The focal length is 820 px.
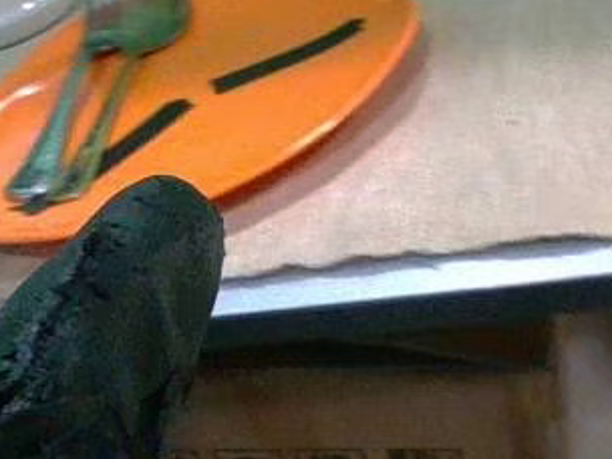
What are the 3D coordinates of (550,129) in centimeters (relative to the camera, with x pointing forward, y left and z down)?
(31.7, -9.8, -4.0)

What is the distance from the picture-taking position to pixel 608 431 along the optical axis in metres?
0.868

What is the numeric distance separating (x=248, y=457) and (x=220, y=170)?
27.2 cm

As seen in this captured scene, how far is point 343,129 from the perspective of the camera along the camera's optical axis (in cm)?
35.1

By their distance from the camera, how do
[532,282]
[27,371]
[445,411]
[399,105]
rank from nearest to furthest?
[27,371], [532,282], [399,105], [445,411]

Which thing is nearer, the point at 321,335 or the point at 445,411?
the point at 321,335

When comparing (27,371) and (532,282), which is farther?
(532,282)

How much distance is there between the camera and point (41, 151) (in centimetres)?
38.4

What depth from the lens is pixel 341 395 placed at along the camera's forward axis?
491 millimetres

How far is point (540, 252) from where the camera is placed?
26.8 centimetres

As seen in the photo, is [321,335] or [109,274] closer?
[109,274]

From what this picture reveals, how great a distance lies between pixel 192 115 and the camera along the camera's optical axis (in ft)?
1.264

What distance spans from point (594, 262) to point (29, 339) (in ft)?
0.719

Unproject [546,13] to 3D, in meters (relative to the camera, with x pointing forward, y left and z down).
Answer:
(0.390, -0.120, -0.108)

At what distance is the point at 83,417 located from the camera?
0.070 meters

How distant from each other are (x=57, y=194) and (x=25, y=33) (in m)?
0.207

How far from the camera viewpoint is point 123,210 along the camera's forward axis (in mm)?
89

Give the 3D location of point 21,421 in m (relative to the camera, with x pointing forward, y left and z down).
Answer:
(0.065, 0.020, 0.014)

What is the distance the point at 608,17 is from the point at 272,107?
168 mm

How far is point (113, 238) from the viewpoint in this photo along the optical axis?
84 mm

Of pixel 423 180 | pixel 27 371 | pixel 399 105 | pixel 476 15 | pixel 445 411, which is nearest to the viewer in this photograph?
pixel 27 371

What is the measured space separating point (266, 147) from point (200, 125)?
0.047 m

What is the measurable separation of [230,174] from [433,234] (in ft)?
0.286
